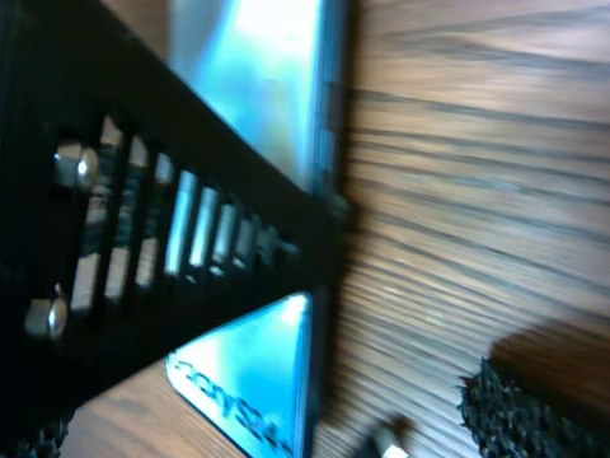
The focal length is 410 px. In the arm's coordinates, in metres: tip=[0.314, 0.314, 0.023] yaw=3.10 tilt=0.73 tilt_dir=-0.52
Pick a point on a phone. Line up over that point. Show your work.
Phone: at (254, 48)
Going straight down, the gripper lands at: (352, 334)
Gap right in the picture ≈ -0.038 m
Gap up in the picture ≈ 0.088 m
Picture right, in the arm's axes = (cos(yaw), sin(yaw)) = (cos(3.10), sin(3.10)) = (-0.999, 0.042)
Picture up, in the arm's axes = (-sin(yaw), cos(yaw)) = (-0.042, -0.999)
Move = gap right · picture right + gap up · picture up = -0.038 · (-0.999, 0.042) + 0.088 · (-0.042, -0.999) = (0.034, -0.090) m
New position = tip + move = (0.314, 0.314) + (0.034, -0.090) = (0.348, 0.224) m
Distance to move = √(0.034² + (-0.090)²) = 0.096 m
Lined up already (within 0.02 m)? 0.096 ≥ 0.02, so no
